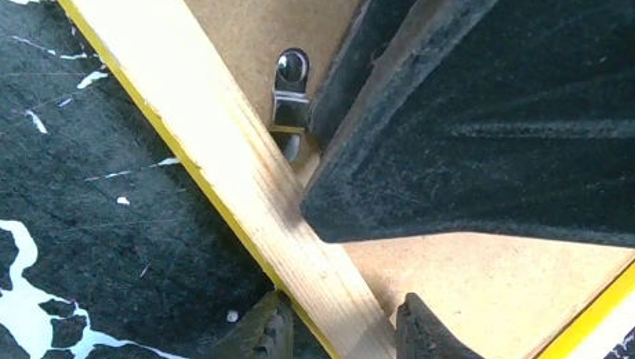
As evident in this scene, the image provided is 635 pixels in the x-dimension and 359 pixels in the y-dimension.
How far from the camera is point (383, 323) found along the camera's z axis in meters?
0.14

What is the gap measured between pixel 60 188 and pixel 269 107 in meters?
0.04

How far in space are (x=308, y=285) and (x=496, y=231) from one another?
0.05 meters

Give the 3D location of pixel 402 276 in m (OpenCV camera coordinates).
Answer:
(0.022, 0.025, 0.152)

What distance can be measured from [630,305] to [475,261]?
0.07 m

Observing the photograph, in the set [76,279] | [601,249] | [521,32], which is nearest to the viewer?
[521,32]

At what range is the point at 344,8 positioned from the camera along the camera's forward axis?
0.13 metres

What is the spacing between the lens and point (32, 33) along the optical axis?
11.1 cm

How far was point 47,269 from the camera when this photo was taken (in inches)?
4.80

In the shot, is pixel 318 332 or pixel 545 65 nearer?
pixel 545 65

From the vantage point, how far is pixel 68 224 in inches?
4.79

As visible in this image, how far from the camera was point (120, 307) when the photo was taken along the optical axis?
13.1cm

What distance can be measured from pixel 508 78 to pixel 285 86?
5.7 cm

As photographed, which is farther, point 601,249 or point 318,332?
point 601,249

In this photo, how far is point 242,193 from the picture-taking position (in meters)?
0.12

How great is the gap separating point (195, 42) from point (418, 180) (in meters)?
0.05

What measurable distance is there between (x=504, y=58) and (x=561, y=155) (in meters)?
0.02

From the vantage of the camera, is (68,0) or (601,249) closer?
(68,0)

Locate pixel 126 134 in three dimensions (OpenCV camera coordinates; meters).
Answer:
(-0.038, -0.009, 0.123)

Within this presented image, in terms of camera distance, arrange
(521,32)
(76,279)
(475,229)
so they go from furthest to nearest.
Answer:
(76,279) → (475,229) → (521,32)

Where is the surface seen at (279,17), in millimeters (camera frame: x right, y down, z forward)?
(-7, -32, 120)

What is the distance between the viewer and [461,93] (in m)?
0.08

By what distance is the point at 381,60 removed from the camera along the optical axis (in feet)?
0.27
